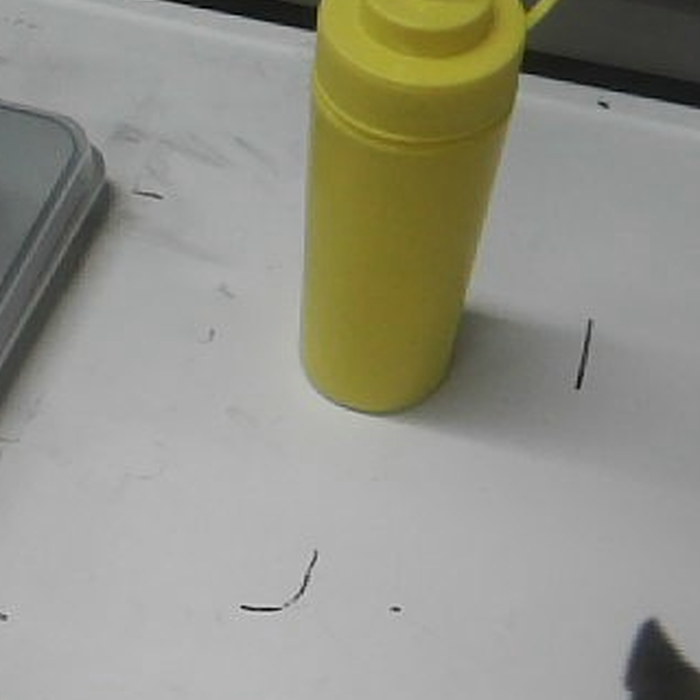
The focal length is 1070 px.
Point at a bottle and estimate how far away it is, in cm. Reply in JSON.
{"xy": [418, 53], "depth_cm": 30.2}
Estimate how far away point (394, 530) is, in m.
0.415
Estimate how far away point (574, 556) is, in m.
0.412
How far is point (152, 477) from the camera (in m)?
0.423
